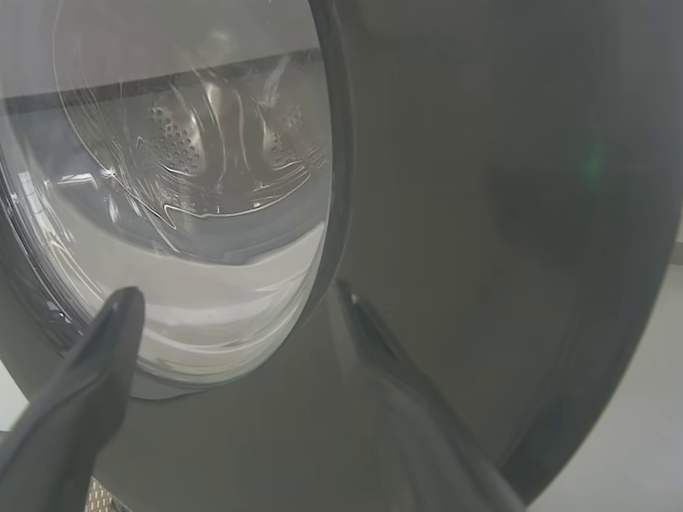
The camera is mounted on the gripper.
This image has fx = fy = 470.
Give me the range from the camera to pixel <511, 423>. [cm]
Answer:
about 15 cm
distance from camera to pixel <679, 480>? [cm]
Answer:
about 79 cm
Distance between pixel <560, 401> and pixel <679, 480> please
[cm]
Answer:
about 84 cm
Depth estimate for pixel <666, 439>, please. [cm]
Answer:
about 87 cm
